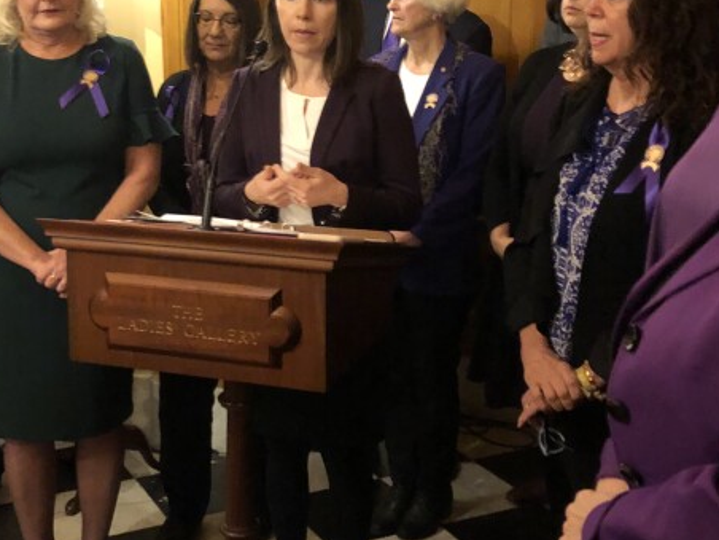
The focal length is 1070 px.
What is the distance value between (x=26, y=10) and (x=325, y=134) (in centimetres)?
72

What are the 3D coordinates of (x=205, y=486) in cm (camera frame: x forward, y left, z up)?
(296, 42, -59)

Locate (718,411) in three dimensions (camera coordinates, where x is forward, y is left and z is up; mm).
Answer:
(1138, -372, -146)

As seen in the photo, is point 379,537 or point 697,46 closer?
point 697,46

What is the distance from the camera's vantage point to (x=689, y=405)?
3.84 feet

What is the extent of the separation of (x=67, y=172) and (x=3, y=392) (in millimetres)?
516

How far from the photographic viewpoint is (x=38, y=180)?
2336 mm

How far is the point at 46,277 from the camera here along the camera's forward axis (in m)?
2.26

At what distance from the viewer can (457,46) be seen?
9.83 feet

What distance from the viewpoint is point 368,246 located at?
5.90ft

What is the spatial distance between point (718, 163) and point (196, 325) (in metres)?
0.82

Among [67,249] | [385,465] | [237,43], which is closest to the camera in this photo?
[67,249]

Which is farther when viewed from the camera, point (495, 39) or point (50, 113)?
point (495, 39)

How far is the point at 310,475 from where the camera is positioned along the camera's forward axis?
3533 millimetres

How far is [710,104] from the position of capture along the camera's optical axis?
2.02 meters

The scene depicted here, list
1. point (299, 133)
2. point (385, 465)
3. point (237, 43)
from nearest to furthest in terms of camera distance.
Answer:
point (299, 133), point (237, 43), point (385, 465)

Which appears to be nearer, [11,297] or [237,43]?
[11,297]

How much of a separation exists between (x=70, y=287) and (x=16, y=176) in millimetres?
635

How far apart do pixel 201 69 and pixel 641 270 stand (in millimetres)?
1428

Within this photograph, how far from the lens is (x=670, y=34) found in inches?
80.3

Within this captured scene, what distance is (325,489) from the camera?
341cm

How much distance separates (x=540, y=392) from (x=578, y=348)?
0.12 metres

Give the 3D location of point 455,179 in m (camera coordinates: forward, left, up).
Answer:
(2.93, -0.26, 0.25)
